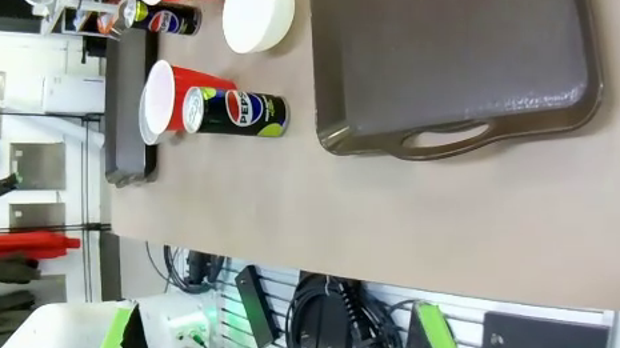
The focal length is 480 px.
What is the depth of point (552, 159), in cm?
31.0
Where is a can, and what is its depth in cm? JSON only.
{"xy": [215, 111], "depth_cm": 51.0}
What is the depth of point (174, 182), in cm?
84.2
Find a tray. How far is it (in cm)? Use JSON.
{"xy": [452, 26], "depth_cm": 37.2}
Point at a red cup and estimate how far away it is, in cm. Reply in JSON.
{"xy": [167, 84], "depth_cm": 60.8}
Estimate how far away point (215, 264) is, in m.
0.993
